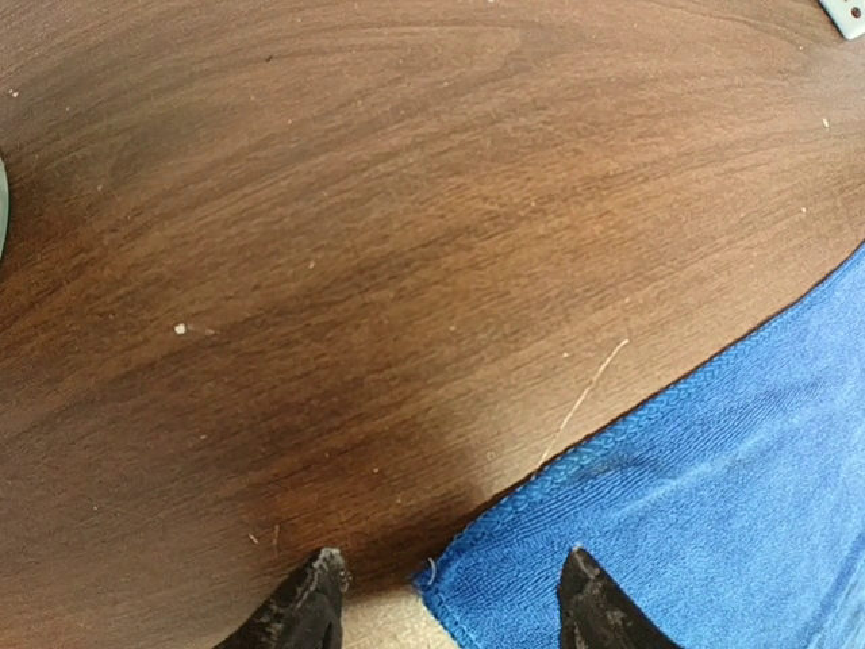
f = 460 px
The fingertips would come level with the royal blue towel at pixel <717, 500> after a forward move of 3.6cm.
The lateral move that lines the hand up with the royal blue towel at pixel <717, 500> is 9.4cm to the right.
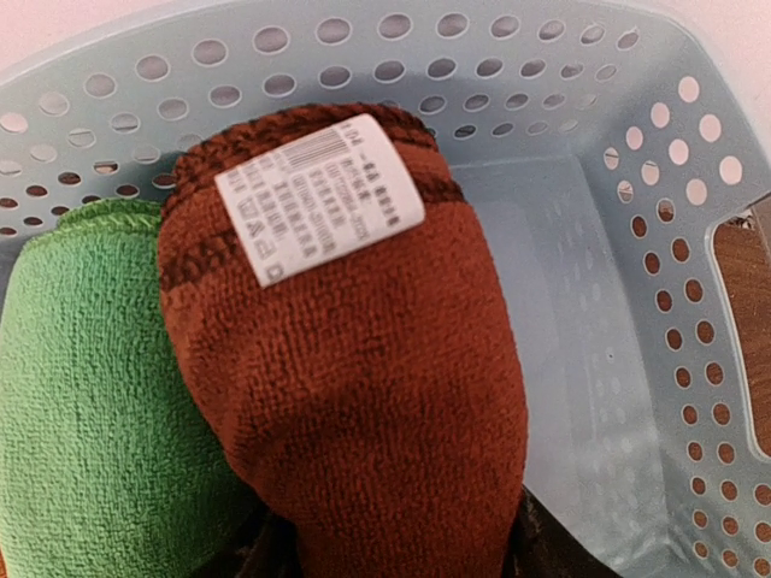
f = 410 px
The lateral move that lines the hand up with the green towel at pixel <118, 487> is 5.3cm to the left.
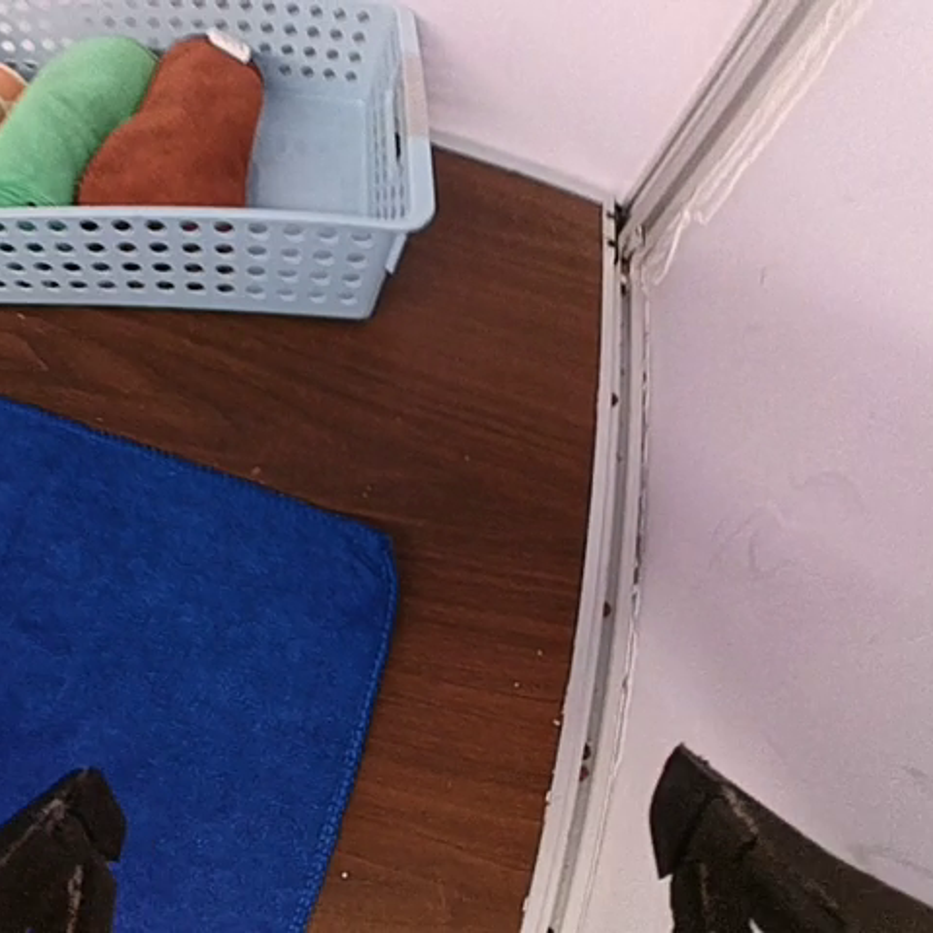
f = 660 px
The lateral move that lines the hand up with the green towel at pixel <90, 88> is 15.8cm to the left.
